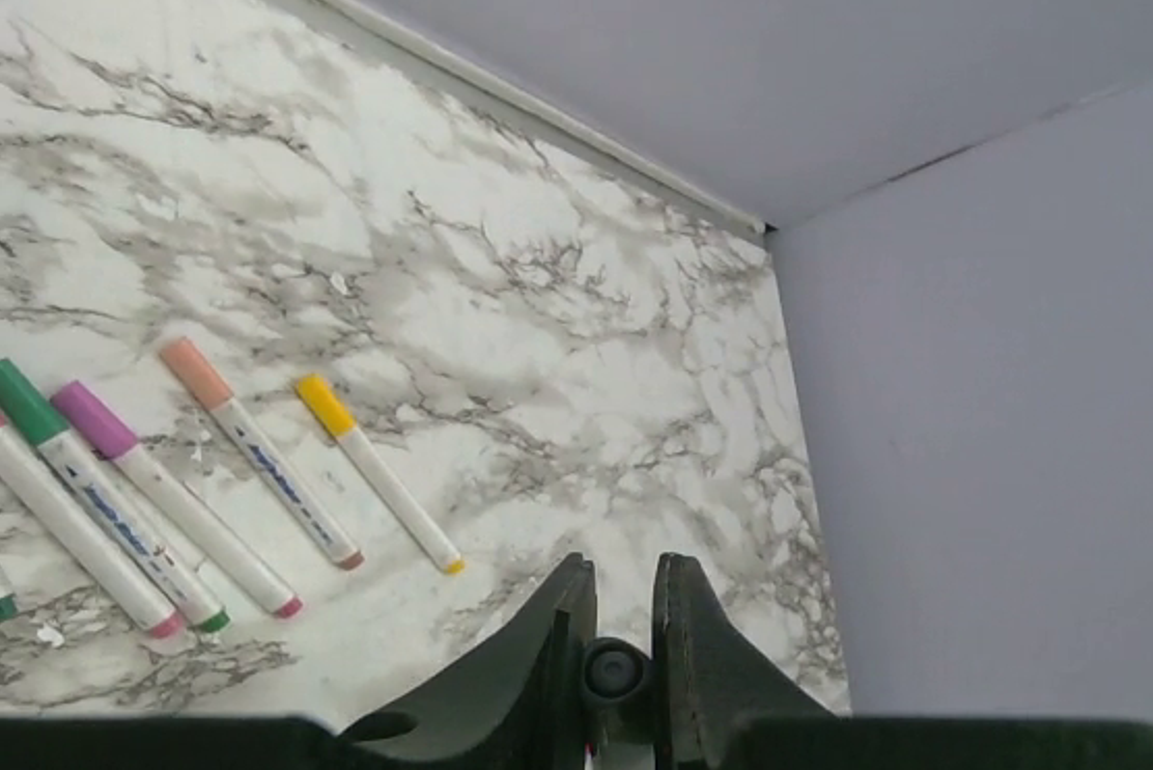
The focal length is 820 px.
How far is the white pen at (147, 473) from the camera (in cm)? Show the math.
Physical size ~ 12.2 cm
Opposite edges: (62, 388), (289, 616)
Size in the image = sqrt((289 - 62)**2 + (616 - 388)**2) = 322 px
Depth = focal length * physical size / size in the image = 820 * 12.2 / 322 = 31.1 cm
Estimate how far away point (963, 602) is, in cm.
76.5
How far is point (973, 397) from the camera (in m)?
0.767
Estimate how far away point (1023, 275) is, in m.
0.745
